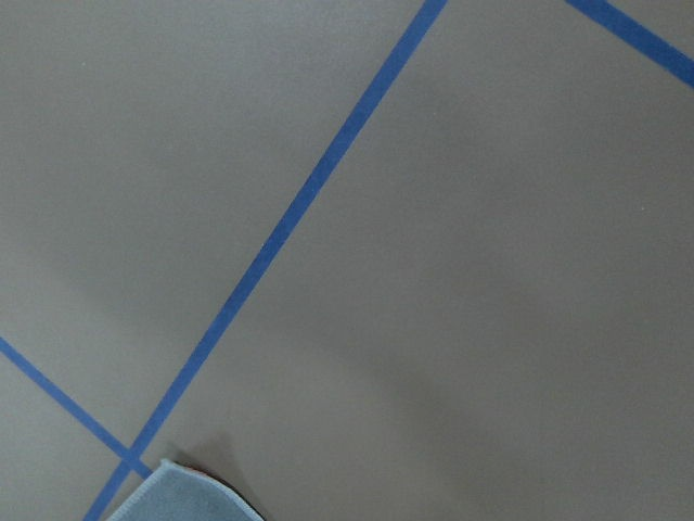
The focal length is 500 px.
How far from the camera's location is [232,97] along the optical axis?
0.994ft

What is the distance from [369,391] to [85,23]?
29.6 cm

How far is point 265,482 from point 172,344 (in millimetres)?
111

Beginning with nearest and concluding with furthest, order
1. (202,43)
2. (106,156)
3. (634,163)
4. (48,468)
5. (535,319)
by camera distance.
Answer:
(634,163)
(535,319)
(202,43)
(106,156)
(48,468)

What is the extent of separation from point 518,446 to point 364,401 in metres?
0.093

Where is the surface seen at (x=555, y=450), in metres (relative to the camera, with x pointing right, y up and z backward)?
(0.118, -0.109, -0.283)

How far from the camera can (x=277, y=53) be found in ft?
0.960

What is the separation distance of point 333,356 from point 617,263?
168 mm

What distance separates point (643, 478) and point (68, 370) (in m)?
0.377

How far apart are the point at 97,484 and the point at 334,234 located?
26.3 centimetres

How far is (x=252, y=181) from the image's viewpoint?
30.7 cm

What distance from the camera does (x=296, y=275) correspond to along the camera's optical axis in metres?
0.308

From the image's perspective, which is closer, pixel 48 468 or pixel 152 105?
pixel 152 105

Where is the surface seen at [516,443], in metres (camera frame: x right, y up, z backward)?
(0.098, -0.106, -0.288)

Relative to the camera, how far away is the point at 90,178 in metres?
0.336

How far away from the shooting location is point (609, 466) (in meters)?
0.277

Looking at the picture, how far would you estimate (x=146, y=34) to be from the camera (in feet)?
1.022

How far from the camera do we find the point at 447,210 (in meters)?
0.280

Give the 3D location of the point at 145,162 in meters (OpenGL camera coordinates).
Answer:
(-0.130, 0.062, -0.324)

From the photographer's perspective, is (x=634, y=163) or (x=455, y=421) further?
(x=455, y=421)

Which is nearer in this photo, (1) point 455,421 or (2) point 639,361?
(2) point 639,361

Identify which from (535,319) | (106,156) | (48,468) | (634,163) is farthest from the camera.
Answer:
(48,468)

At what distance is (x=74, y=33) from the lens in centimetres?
32.4
